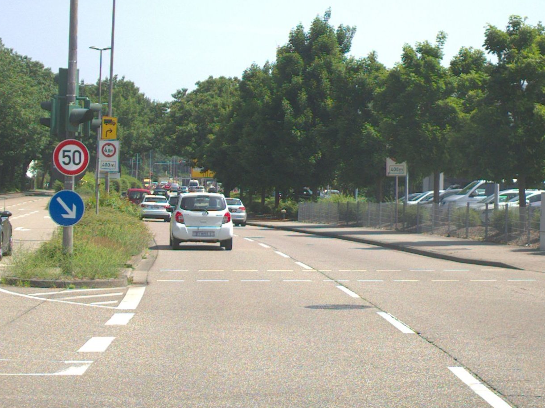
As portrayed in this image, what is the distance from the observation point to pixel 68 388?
11497mm

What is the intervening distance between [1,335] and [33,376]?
11.9 feet

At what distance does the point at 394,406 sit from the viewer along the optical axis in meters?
10.6

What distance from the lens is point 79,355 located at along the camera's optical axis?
45.1 ft

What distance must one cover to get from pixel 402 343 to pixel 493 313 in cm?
386

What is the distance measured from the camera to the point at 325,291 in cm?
2268

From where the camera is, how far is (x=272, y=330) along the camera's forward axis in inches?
639

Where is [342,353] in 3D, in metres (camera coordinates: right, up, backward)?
(0.64, -1.37, -14.01)

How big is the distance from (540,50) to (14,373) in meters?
32.7

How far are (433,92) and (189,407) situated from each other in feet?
151

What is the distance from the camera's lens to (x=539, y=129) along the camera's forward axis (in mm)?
43561

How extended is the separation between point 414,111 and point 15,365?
44.3m

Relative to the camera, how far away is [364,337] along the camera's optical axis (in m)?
15.7

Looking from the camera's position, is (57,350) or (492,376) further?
(57,350)

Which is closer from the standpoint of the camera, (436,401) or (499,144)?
(436,401)

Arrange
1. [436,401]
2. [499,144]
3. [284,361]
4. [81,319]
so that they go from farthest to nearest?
1. [499,144]
2. [81,319]
3. [284,361]
4. [436,401]

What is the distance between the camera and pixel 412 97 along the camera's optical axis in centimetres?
5700

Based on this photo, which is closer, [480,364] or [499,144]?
[480,364]

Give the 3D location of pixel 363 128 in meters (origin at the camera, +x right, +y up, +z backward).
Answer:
(4.10, 3.38, -68.50)

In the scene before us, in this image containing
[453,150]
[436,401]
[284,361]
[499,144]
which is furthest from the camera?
[453,150]

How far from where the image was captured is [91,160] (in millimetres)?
24942

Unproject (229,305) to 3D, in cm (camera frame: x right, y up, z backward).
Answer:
(-56, -131, -1988)

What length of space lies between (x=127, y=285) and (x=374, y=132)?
44.0 metres
